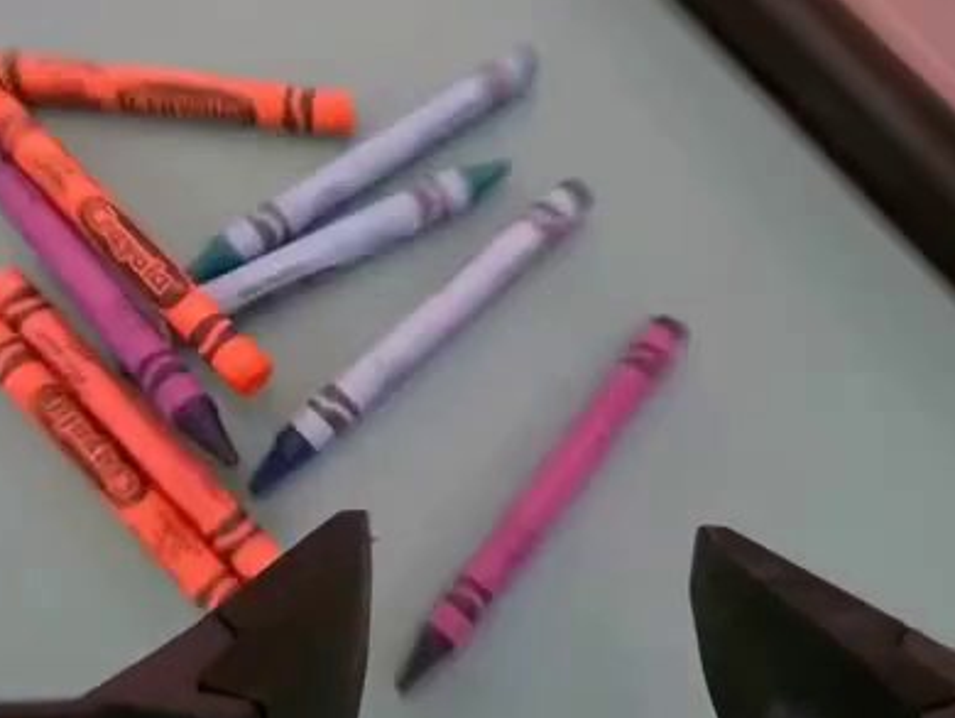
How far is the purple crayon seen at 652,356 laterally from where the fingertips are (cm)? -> right by 2.9 cm
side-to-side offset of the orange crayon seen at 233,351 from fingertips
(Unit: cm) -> left by 5.3 cm
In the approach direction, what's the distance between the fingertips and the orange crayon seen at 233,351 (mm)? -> 47 mm
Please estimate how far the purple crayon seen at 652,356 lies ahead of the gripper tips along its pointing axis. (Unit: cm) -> 6.3 cm
